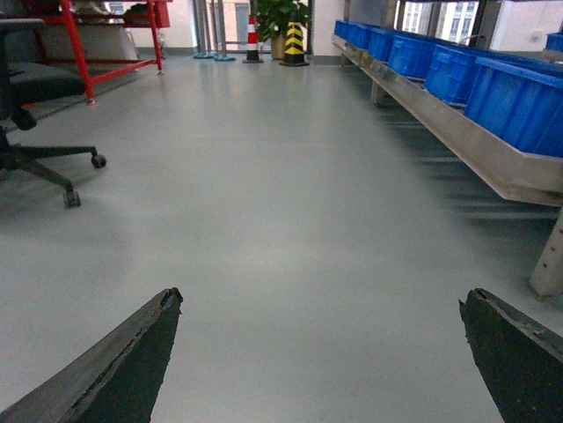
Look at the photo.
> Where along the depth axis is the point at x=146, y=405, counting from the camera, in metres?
The camera is 0.085 m from the point at x=146, y=405.
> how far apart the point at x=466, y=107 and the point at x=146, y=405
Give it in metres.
Approximately 1.153 m.
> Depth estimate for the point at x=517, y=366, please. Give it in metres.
0.079 m.
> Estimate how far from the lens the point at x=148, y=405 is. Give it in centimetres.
It's about 8.6 cm away.
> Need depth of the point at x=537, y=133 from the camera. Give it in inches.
Maybe 30.2 in.
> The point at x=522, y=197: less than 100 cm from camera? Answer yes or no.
yes
